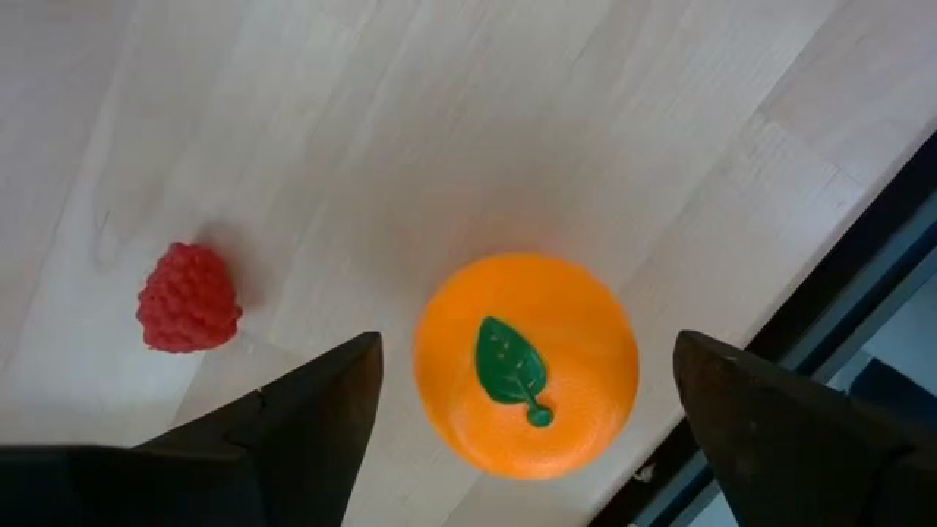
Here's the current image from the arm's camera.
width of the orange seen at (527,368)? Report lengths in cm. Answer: Probably around 4.3 centimeters.
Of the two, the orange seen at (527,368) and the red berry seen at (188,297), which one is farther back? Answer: That's the red berry.
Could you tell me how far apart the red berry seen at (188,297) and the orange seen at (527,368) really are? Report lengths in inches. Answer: About 3.3 inches apart.
